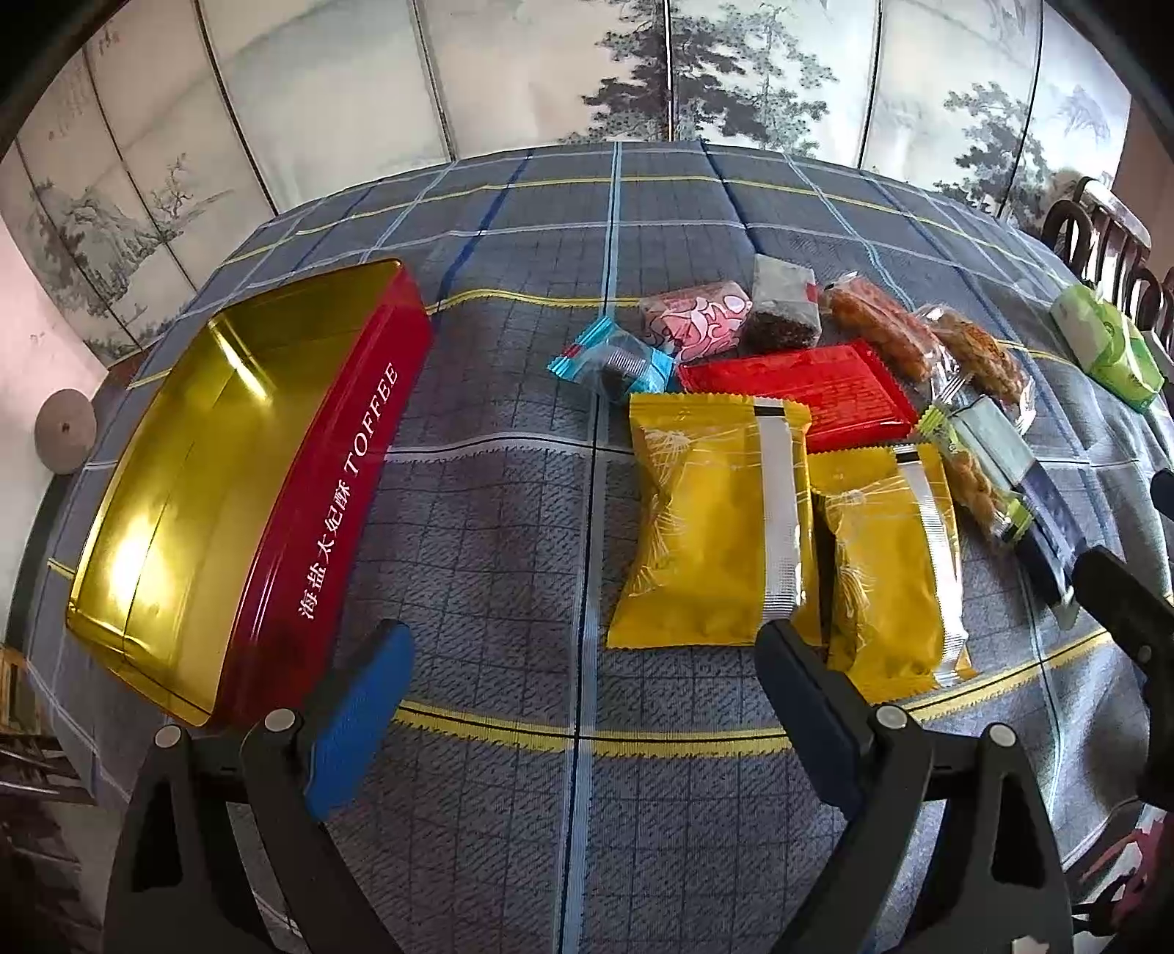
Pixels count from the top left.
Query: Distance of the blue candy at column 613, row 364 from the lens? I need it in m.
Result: 0.177 m
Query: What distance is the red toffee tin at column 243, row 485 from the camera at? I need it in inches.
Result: 7.9 in
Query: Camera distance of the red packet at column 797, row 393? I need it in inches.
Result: 7.0 in
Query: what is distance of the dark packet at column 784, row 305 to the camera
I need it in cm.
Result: 19.1 cm
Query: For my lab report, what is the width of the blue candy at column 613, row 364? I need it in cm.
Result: 2.9 cm
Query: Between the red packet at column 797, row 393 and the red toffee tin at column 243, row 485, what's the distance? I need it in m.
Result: 0.288 m
